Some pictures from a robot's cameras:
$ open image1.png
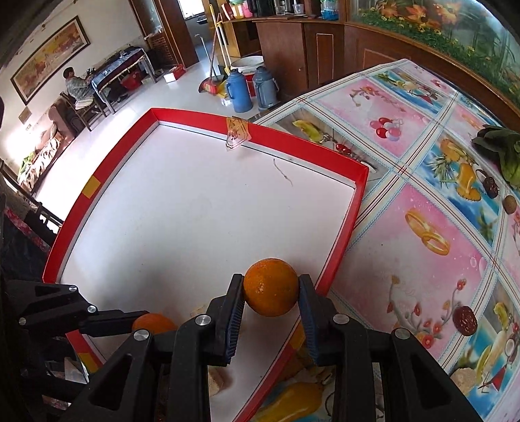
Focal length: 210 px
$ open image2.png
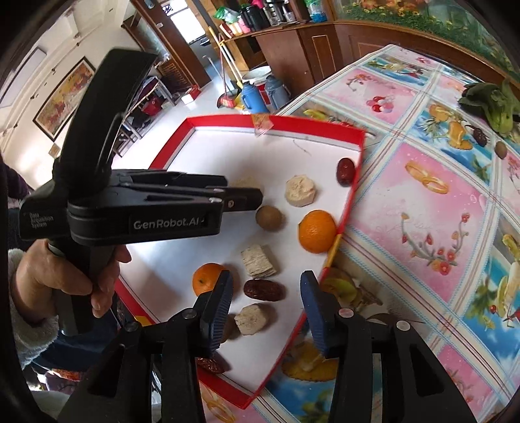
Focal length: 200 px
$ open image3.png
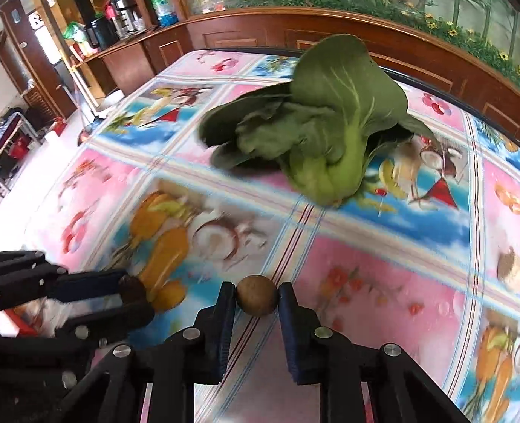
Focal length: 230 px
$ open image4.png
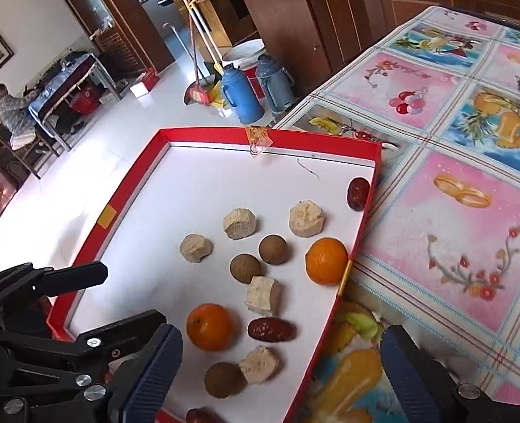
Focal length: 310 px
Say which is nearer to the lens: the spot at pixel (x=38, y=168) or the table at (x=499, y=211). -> table at (x=499, y=211)
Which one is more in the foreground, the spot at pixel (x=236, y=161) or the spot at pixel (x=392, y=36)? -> spot at pixel (x=236, y=161)
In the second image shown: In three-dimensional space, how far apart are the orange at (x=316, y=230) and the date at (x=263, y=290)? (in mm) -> 58
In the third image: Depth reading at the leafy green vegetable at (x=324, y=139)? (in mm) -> 108
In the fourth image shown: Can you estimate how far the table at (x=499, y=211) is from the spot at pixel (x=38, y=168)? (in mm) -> 4212
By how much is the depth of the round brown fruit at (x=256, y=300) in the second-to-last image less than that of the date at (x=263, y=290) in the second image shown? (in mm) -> 34
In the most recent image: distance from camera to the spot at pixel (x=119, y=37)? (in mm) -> 3062
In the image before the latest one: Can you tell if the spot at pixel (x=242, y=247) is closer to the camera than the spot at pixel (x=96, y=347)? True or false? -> False.
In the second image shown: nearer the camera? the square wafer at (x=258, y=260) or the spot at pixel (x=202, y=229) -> spot at pixel (x=202, y=229)
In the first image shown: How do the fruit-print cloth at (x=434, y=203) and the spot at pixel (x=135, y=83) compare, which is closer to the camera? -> fruit-print cloth at (x=434, y=203)
